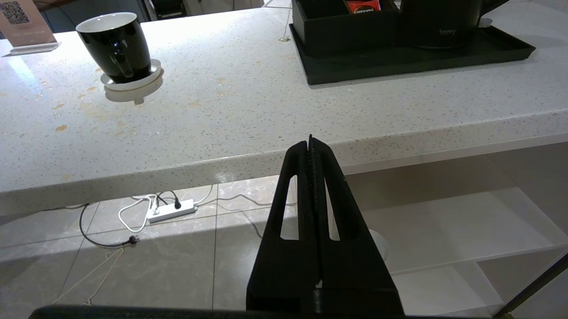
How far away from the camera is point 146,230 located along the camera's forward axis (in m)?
1.29

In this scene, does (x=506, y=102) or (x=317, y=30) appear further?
(x=317, y=30)

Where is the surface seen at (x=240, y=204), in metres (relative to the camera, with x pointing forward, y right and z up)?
(1.359, -0.215, -0.198)

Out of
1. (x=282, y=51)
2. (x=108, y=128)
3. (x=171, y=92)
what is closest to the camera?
(x=108, y=128)

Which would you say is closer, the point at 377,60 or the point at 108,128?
the point at 108,128

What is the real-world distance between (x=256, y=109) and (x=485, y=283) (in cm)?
94.3

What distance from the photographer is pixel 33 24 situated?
2.030 ft

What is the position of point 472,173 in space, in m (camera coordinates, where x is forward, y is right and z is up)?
(0.787, 0.519, -0.030)

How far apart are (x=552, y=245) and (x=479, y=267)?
12.60 inches

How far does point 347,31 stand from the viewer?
483 millimetres

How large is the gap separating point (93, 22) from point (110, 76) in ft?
0.27

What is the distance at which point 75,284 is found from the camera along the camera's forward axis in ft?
3.73

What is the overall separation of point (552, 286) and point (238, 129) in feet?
2.89

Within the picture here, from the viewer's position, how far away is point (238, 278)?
1.10 meters

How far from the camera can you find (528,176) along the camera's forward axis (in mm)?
718

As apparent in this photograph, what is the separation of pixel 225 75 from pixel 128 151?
20.8 cm

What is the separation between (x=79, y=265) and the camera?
1194 millimetres

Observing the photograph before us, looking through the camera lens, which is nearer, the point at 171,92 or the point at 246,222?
the point at 171,92

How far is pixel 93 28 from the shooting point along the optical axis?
420 millimetres

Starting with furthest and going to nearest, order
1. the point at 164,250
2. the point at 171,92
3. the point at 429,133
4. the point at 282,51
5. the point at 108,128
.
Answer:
the point at 164,250
the point at 282,51
the point at 171,92
the point at 108,128
the point at 429,133

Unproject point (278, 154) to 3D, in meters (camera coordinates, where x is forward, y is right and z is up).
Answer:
(0.335, -0.009, 0.009)

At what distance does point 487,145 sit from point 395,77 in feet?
0.52

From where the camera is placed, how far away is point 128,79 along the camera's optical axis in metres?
0.47
